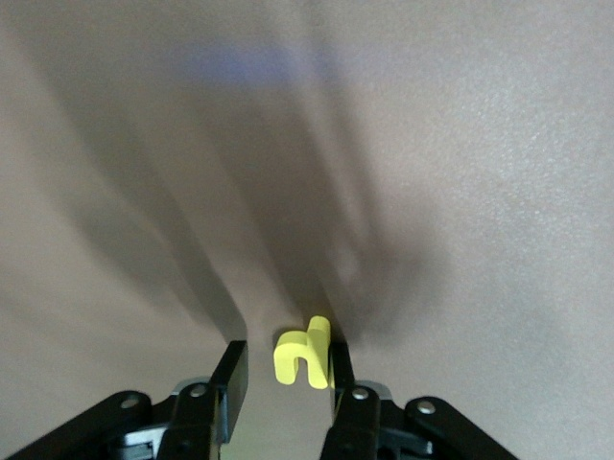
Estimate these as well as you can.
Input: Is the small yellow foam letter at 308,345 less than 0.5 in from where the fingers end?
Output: nope
